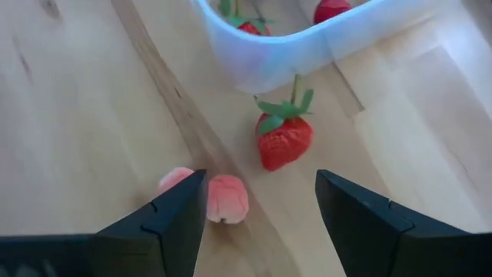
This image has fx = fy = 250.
The TCP must translate sideways to align with the strawberry at (282, 138), by 0.3 inches right.
Ignoring sideways offset, the strawberry at (282, 138) is ahead of the fingertips along the tool axis by 1.0 inches.
The gripper's vertical error to the strawberry at (282, 138), expressed in its own frame, is 0.4 inches up.
